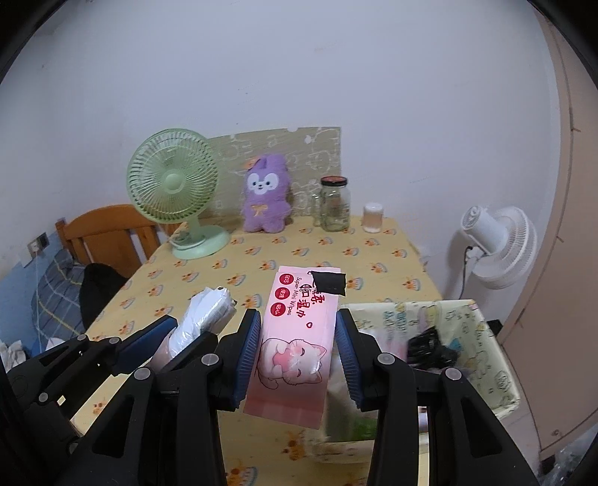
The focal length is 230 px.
[request] How much farther away does point (414, 211) sit than point (332, 285)? Answer in a sentence.
[reply] It's 55.7 cm farther away.
[request] Which of point (137, 232) or point (165, 209) is the shorter distance from the camera? Tell me briefly.
[reply] Should be point (165, 209).
[request] Tell me the distance from the viewpoint to point (287, 226). Answer in a sentence.
[reply] I'd estimate 66.6 cm.
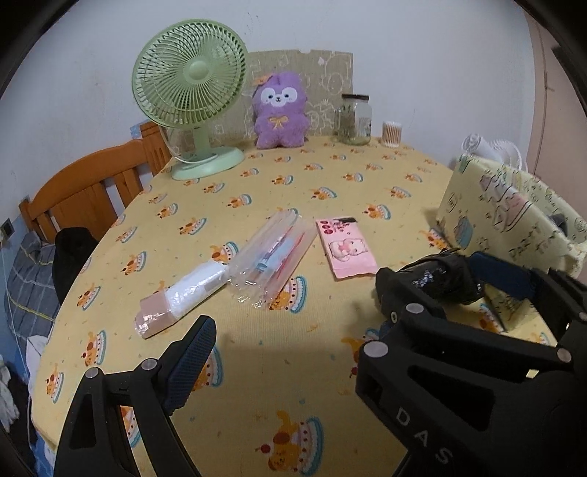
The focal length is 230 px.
[request] Which of point (302, 102) or point (104, 231) is the shorter distance from the camera? Tell me briefly.
[reply] Should be point (302, 102).
[request] Tell me the distance from the viewpoint to point (144, 336). Answer in a sentence.
[reply] I'd estimate 14.2 cm.
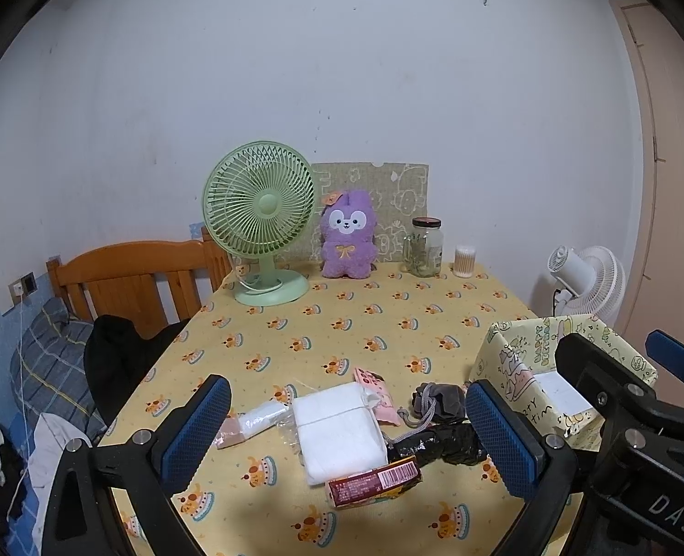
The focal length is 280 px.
[request] Which of point (338, 406) or point (172, 255) is the shorter distance from the camera? Tell me briefly.
[reply] Should be point (338, 406).
[request] Tell me the distance from the viewpoint to point (344, 125). Answer in a sentence.
[reply] I'd estimate 66.5 cm.
